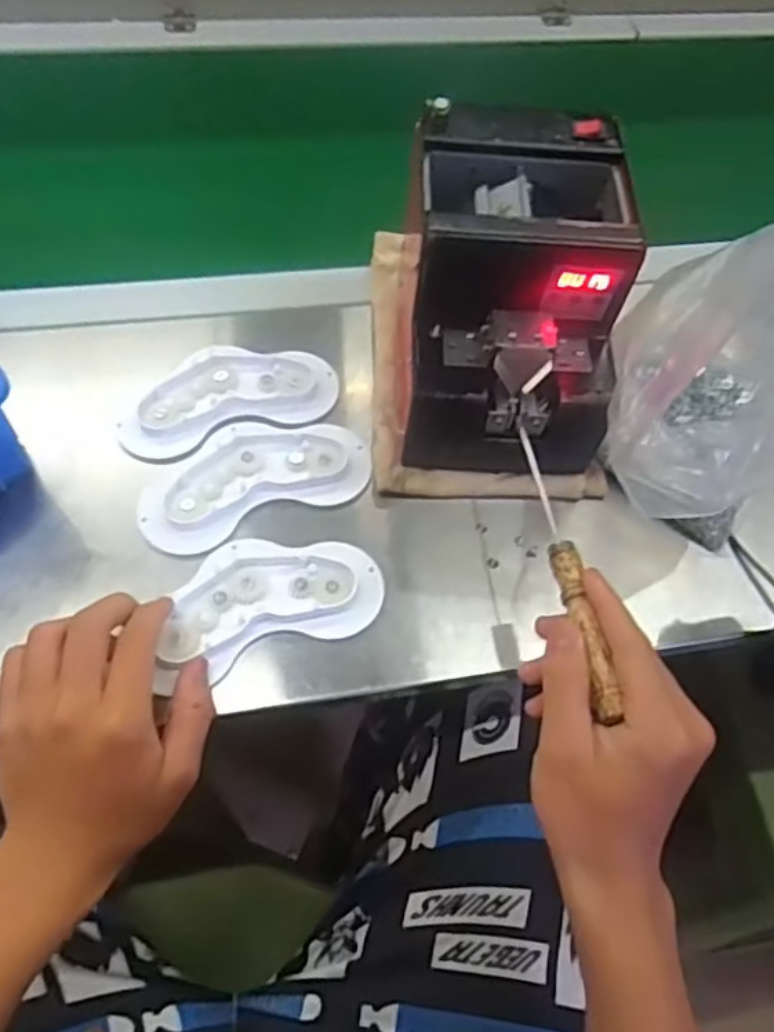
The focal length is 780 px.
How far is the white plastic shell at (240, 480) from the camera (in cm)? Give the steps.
Edges: (136, 520), (364, 442)
Physical span ~ 15.6 cm
Span in the image = sqrt((364 - 136)**2 + (520 - 442)**2) = 241 px
Depth = focal length * physical span / span in the image = 780 * 15.6 / 241 = 50.5 cm
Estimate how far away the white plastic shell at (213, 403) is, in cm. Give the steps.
Edges: (116, 432), (336, 373)
Physical span ~ 15.7 cm
Span in the image = sqrt((336 - 116)**2 + (432 - 373)**2) = 228 px
Depth = focal length * physical span / span in the image = 780 * 15.7 / 228 = 53.7 cm
